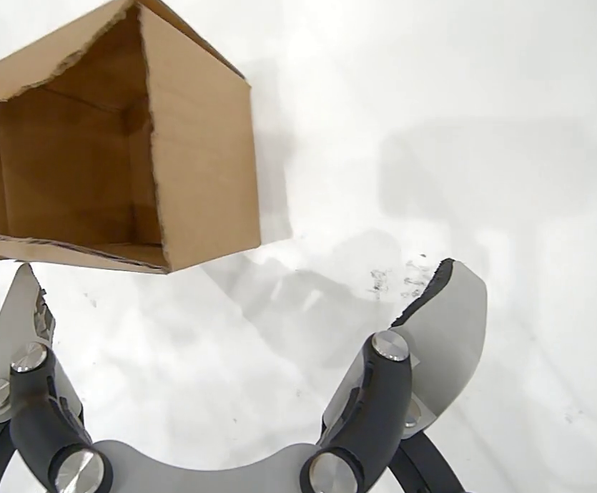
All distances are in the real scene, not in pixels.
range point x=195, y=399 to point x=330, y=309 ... 9.7 cm
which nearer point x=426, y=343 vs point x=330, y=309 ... Point x=426, y=343
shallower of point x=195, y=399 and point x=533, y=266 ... Point x=533, y=266
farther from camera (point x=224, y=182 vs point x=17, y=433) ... Point x=224, y=182
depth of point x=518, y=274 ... 14.7 cm
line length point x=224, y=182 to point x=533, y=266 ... 12.2 cm
